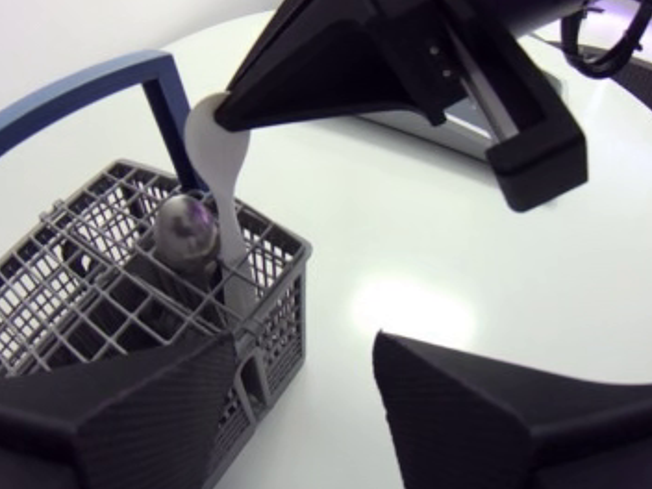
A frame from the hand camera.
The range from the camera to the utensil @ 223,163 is 16.5 centimeters.
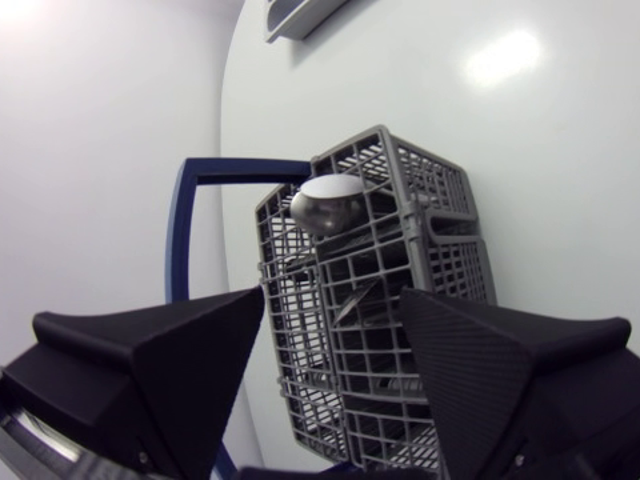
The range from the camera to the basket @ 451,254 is 17.5 centimeters.
